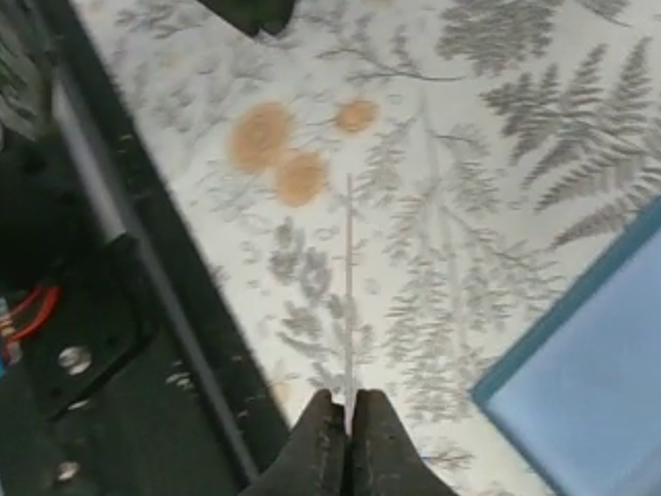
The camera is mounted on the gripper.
- At what distance from the camera does the spot at pixel column 454, row 402 appear?
- About 13.3 in.
- In terms of distance to the camera, which is greater: the spot at pixel column 616, row 227 or the spot at pixel column 379, row 441?
- The spot at pixel column 616, row 227.
- How much is the distance from the spot at pixel column 519, row 447 to the spot at pixel column 431, row 227?
- About 4.2 in.
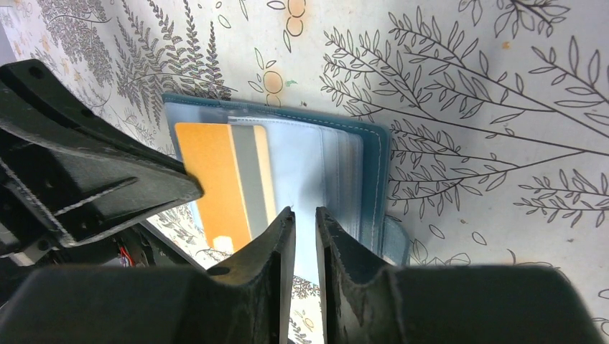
- At what distance from the camera does the spot at pixel column 333, row 243 appear?
- About 3.8 in.
- In terms of distance to the camera, which is greater: the spot at pixel column 461, row 102 or the spot at pixel column 415, row 259?
- The spot at pixel column 415, row 259.
- How much is the distance from the spot at pixel column 461, row 102 to the spot at pixel column 543, row 303?
- About 3.3 in.
